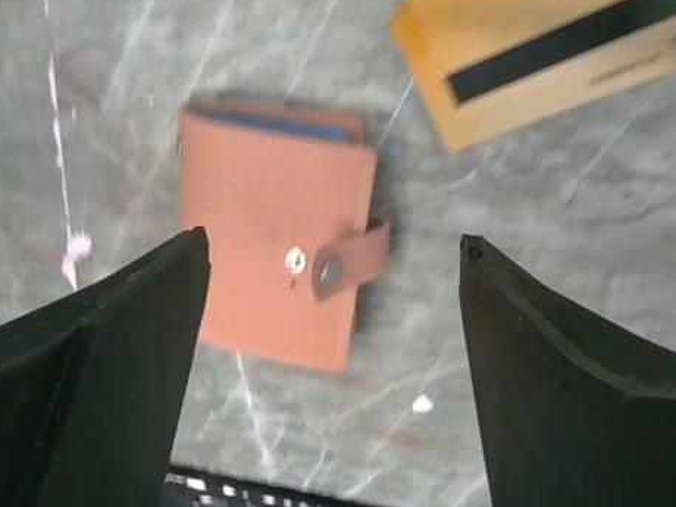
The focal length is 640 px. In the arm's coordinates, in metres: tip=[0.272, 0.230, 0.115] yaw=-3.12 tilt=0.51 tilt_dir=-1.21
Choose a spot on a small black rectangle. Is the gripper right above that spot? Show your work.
Small black rectangle: pixel (656, 5)
Spot straight below the gripper: (390, 110)
Error right in the image ≈ 0.088 m
Error up in the image ≈ 0.043 m
Image right, in the arm's axes = (cos(yaw), sin(yaw)) = (cos(-3.12), sin(-3.12)) = (-1.000, -0.022)
Image up, in the arm's axes = (-sin(yaw), cos(yaw)) = (0.022, -1.000)
Move = error right × image right + error up × image up = 0.088 × (-1.000, -0.022) + 0.043 × (0.022, -1.000) = (-0.087, -0.045) m
Goal = tip + move = (0.272, 0.230) + (-0.087, -0.045) = (0.185, 0.185) m
Distance to move = √((-0.087)² + (-0.045)²) = 0.098 m
Lined up (within 0.02 m)? 0.098 ≥ 0.02, so no
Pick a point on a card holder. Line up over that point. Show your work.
Card holder: pixel (275, 160)
Spot straight below the gripper: (390, 110)
Error right in the image ≈ -0.040 m
Error up in the image ≈ -0.016 m
Image right, in the arm's axes = (cos(yaw), sin(yaw)) = (cos(-3.12), sin(-3.12)) = (-1.000, -0.022)
Image up, in the arm's axes = (-sin(yaw), cos(yaw)) = (0.022, -1.000)
Move = error right × image right + error up × image up = -0.040 × (-1.000, -0.022) + (-0.016) × (0.022, -1.000) = (0.040, 0.017) m
Goal = tip + move = (0.272, 0.230) + (0.040, 0.017) = (0.312, 0.247) m
Distance to move = √(0.040² + 0.017²) = 0.043 m
Lined up to begin with (within 0.02 m)? 0.043 ≥ 0.02, so no
